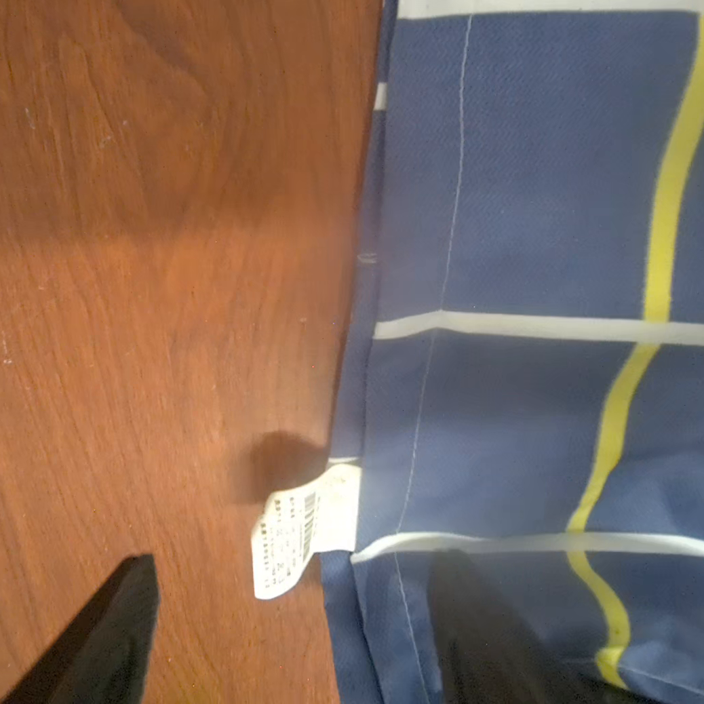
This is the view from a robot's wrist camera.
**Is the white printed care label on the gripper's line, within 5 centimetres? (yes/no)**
no

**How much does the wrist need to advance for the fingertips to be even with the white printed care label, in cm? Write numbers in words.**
eight centimetres

